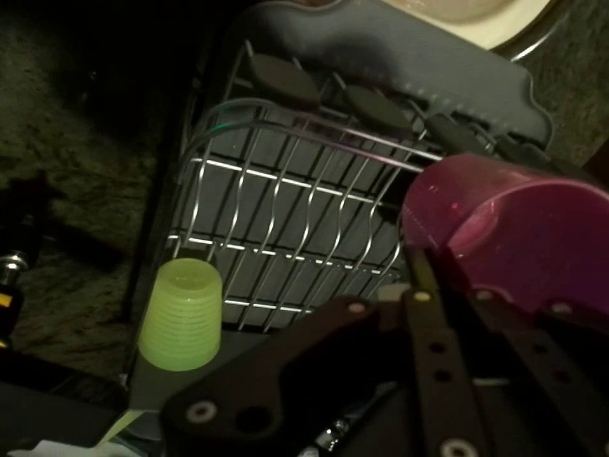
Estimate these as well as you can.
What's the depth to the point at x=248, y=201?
Close to 43.5 centimeters.
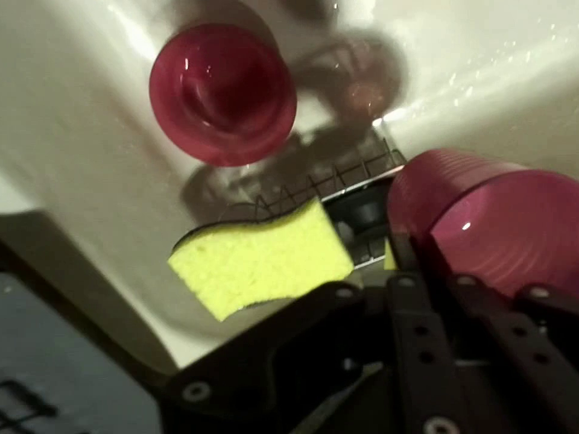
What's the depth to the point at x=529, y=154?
Close to 36.0 centimeters.
